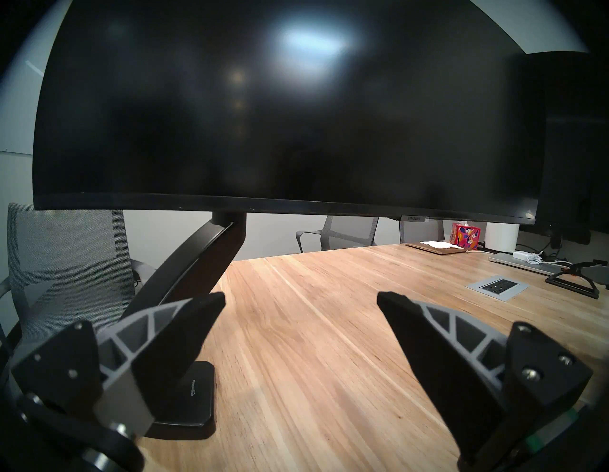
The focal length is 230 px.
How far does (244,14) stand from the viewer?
17.5cm

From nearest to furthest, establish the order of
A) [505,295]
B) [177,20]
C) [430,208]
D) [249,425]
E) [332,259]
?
[177,20]
[249,425]
[430,208]
[505,295]
[332,259]

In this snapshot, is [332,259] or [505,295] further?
[332,259]

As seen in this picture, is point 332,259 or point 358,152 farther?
point 332,259

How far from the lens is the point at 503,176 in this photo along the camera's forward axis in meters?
0.335

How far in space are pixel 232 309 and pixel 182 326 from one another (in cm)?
40.1

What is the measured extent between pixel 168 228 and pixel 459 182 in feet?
7.846

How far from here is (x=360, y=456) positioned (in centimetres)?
18.1

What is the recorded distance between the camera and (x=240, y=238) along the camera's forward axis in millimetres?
302

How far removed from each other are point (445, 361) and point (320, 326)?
14.39 inches

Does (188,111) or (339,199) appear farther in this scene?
(339,199)

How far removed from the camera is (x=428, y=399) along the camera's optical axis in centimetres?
24.7

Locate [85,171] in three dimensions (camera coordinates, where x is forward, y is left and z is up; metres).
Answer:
(0.162, 0.183, 0.053)

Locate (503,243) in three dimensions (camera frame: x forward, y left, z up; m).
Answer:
(1.036, -1.009, -0.047)

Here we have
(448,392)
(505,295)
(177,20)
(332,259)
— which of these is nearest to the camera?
(448,392)

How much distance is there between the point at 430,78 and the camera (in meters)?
0.250

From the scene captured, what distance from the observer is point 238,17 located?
0.573 feet

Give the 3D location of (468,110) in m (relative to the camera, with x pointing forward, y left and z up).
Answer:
(0.279, -0.226, 0.170)

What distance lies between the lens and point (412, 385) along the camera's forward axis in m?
0.273

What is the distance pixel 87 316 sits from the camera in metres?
0.691

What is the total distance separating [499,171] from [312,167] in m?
0.326

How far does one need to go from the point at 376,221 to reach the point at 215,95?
5.008ft

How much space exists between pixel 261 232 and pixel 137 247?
4.033 feet
